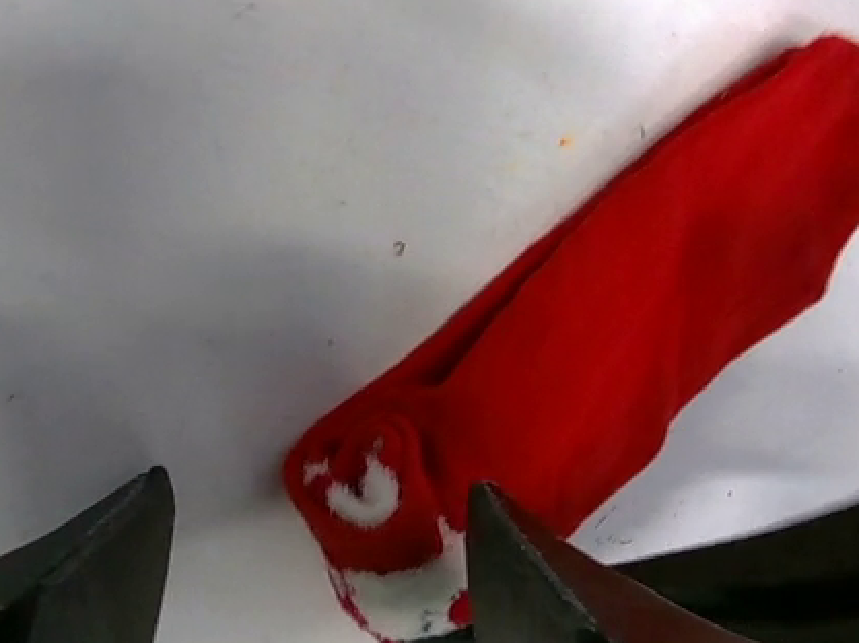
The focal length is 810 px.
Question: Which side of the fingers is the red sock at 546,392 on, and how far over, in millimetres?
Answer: right by 47

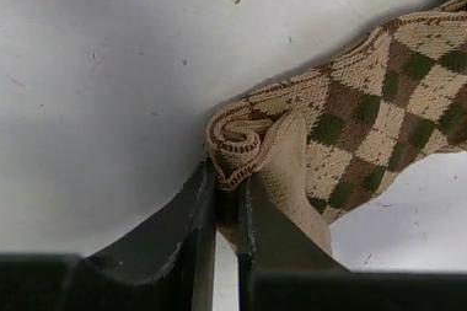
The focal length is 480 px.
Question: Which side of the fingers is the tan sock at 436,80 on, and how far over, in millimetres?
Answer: right by 75

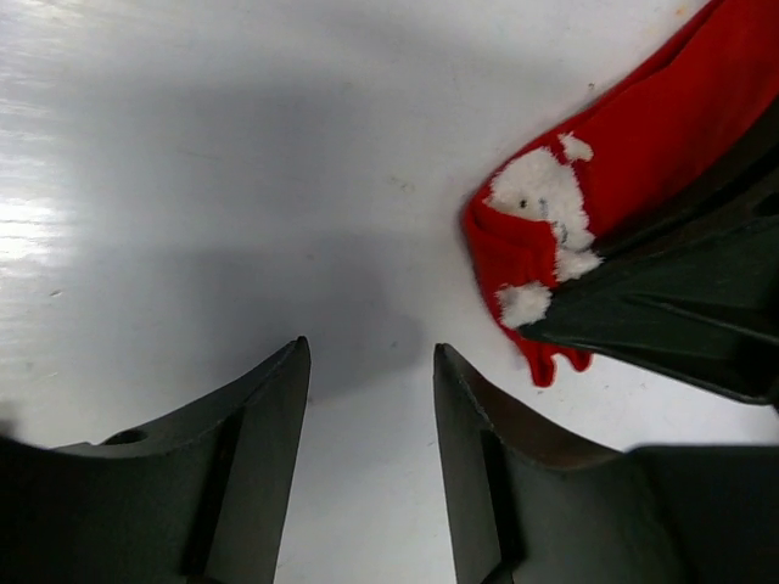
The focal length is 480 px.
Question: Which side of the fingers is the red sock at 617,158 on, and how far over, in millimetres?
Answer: right by 85

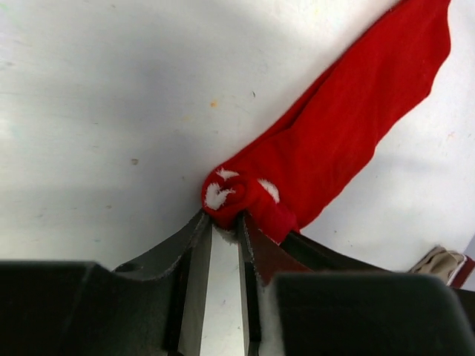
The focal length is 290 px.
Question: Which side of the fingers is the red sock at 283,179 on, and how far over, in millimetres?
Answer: right by 32

